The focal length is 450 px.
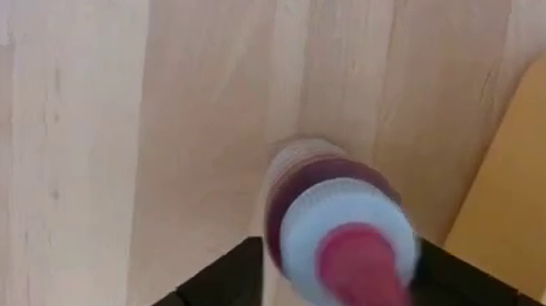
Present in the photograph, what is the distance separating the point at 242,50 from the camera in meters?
0.17

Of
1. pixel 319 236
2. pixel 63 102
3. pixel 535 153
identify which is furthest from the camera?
pixel 63 102

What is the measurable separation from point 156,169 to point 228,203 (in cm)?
3.1

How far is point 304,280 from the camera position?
8.3 cm

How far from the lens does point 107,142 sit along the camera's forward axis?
17.6cm

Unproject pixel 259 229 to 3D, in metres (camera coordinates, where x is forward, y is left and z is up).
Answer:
(0.181, 0.005, -0.032)

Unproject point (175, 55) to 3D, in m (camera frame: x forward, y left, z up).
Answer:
(0.174, 0.037, 0.037)

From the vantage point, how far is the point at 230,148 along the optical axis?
0.582 ft

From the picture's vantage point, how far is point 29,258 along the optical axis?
0.18 meters

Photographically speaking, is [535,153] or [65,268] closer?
[535,153]

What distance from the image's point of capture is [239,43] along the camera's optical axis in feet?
0.57

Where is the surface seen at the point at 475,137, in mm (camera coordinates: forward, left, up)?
(183, -85, 6)

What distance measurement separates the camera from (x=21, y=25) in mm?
171

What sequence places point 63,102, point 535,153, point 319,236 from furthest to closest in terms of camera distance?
point 63,102, point 535,153, point 319,236

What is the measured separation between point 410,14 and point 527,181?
7.9 cm

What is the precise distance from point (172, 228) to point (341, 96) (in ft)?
0.28

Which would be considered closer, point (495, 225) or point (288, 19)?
point (495, 225)

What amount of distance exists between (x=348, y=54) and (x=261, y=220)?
0.07 m

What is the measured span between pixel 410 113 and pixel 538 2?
7.0cm

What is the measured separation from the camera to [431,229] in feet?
0.61

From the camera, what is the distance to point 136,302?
18.1 centimetres

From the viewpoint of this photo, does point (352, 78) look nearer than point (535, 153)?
No

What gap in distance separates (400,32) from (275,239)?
0.388 feet
